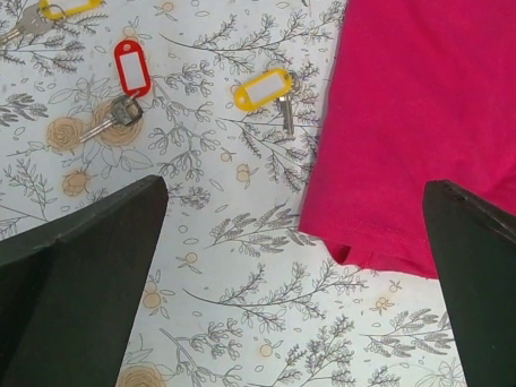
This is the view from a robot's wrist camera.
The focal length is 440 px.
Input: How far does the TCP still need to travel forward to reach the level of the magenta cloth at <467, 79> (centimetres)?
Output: 17.8 centimetres
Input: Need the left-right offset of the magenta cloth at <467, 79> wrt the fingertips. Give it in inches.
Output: Right 5.4 inches
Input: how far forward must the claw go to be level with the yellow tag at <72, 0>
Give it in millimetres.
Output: 228 millimetres
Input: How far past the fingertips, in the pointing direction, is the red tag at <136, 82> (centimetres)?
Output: 17.3 centimetres
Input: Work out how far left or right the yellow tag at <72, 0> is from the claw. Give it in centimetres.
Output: Left 18.2 centimetres
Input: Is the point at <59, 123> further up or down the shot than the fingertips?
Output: Up
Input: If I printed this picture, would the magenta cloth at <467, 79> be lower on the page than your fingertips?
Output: No
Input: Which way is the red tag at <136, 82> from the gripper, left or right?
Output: Left
